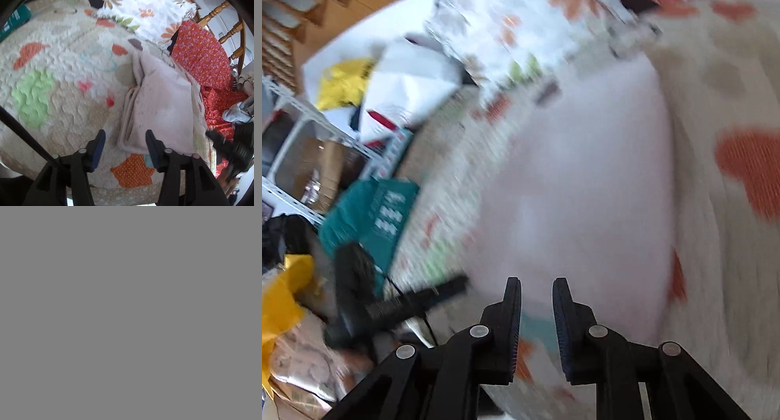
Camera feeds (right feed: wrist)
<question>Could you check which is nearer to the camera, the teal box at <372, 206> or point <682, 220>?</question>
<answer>Measured from the camera, the closer of the teal box at <372, 206> and point <682, 220> is point <682, 220>.</answer>
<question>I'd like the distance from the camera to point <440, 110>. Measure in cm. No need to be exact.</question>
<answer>From the viewpoint of this photo, point <440, 110> is 81cm away.</answer>
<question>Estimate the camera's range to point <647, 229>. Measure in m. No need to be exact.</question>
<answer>In camera coordinates, point <647, 229> has a depth of 0.17m.</answer>
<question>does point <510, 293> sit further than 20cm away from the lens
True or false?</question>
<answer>false</answer>
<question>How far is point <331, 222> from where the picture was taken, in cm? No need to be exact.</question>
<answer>In camera coordinates, point <331, 222> has a depth of 70cm.</answer>
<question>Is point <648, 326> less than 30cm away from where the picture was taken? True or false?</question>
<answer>true</answer>
